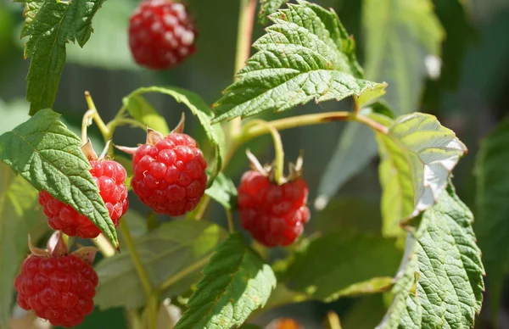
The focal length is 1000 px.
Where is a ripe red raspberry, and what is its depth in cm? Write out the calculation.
Pixel: (107, 192)
Edge pixels: (51, 227), (126, 174)
Size in the image = √((126 - 51)² + (227 - 174)²) = 92 px
Real size ≈ 1.9 cm
Depth = focal length · real size / size in the image = 1000 · 1.9 / 92 = 20.7 cm
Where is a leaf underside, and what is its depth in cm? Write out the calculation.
Pixel: (414, 167)
Edge pixels: (389, 236), (433, 116)
Size in the image = √((433 - 389)² + (236 - 116)²) = 128 px
Real size ≈ 2.8 cm
Depth = focal length · real size / size in the image = 1000 · 2.8 / 128 = 21.9 cm
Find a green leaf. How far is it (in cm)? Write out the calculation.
Pixel: (159, 263)
Edge pixels: (94, 300), (221, 229)
Size in the image = √((221 - 94)² + (300 - 229)²) = 145 px
Real size ≈ 3.6 cm
Depth = focal length · real size / size in the image = 1000 · 3.6 / 145 = 24.8 cm
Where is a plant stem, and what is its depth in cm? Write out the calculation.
Pixel: (290, 124)
Edge pixels: (237, 136), (350, 112)
Size in the image = √((350 - 237)² + (136 - 112)²) = 116 px
Real size ≈ 2.8 cm
Depth = focal length · real size / size in the image = 1000 · 2.8 / 116 = 24.1 cm
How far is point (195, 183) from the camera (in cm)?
21.5
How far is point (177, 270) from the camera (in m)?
0.243
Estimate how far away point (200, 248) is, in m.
0.246
